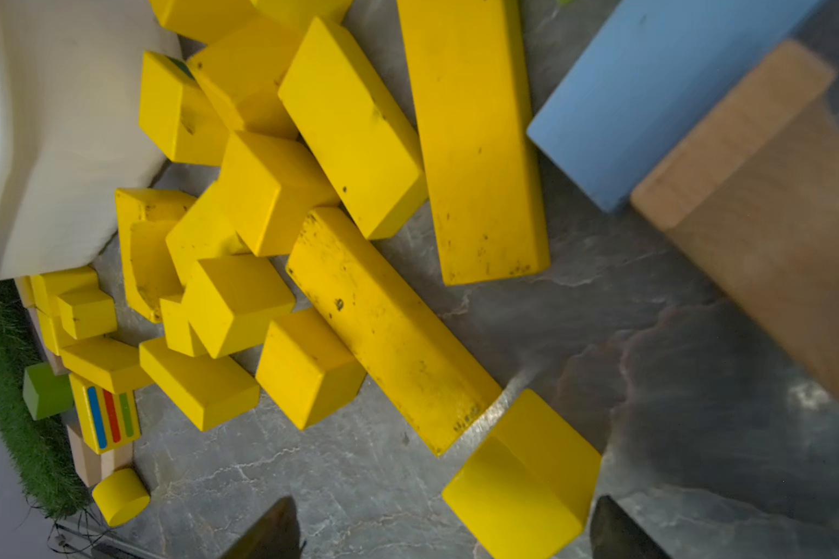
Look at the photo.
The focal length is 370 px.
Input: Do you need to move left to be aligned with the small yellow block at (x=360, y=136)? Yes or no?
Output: Yes.
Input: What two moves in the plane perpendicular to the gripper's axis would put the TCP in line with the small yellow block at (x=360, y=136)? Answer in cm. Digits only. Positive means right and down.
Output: (-2.6, -8.2)
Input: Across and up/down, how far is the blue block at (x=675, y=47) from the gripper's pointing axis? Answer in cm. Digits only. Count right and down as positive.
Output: (+4.6, -9.9)
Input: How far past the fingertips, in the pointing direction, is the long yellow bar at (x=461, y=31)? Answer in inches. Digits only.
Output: 2.0
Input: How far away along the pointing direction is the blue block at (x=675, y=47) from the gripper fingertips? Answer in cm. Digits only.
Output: 2.5
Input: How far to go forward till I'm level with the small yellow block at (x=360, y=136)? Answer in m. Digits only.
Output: 0.064
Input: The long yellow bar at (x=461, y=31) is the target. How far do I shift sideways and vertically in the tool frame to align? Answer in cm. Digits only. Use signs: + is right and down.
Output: (+0.4, -10.6)
